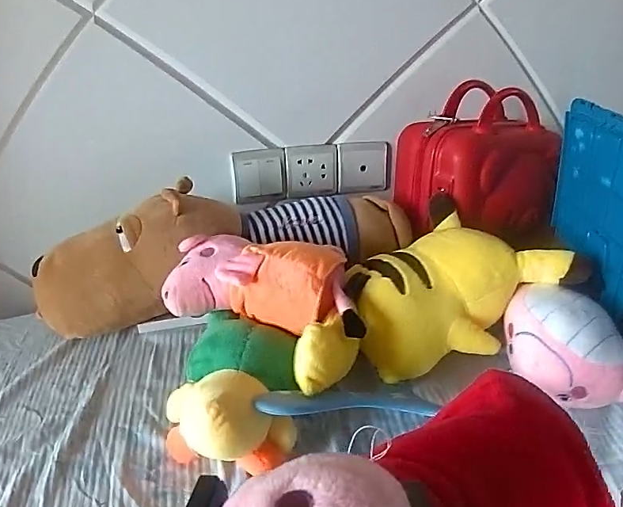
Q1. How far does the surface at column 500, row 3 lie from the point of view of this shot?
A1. 71.5 centimetres

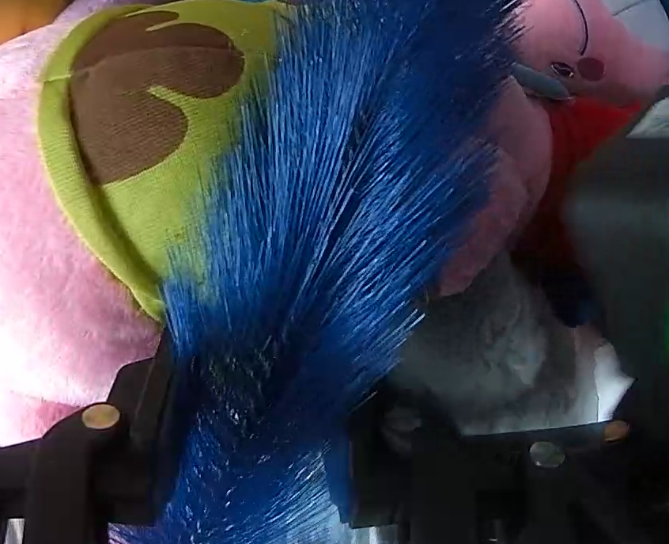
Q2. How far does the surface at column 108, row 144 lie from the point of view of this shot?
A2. 10.0 centimetres

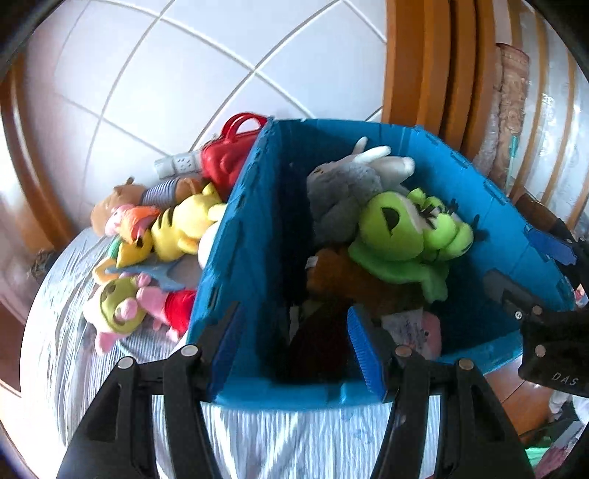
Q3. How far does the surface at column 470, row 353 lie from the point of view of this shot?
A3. 10.8 centimetres

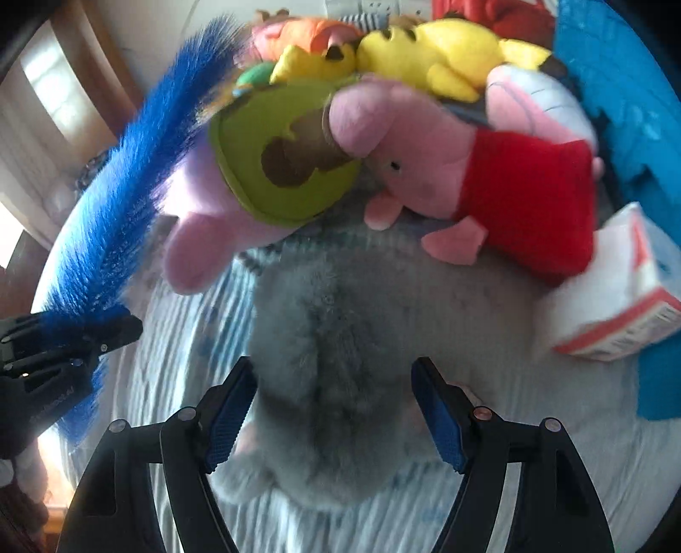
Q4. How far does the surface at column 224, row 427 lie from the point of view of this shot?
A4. 7.7 centimetres

